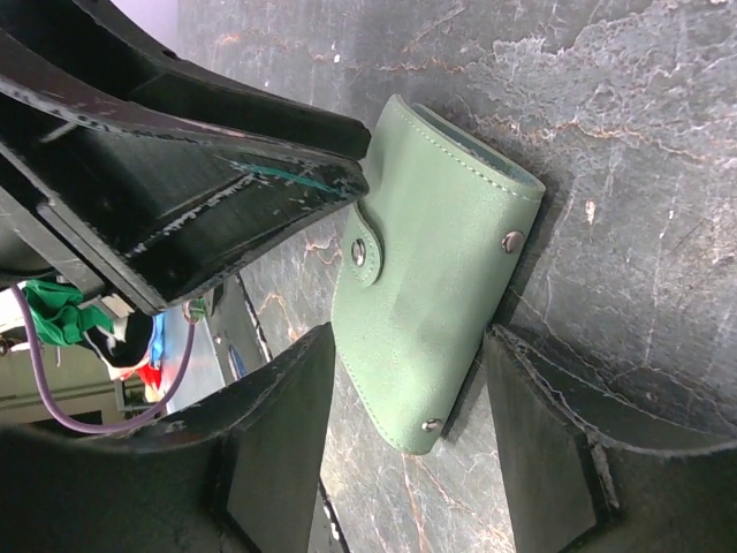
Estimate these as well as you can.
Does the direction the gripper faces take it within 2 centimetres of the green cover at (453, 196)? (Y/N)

N

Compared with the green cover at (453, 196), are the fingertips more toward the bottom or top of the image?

bottom

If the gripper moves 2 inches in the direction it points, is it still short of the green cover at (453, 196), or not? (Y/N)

N

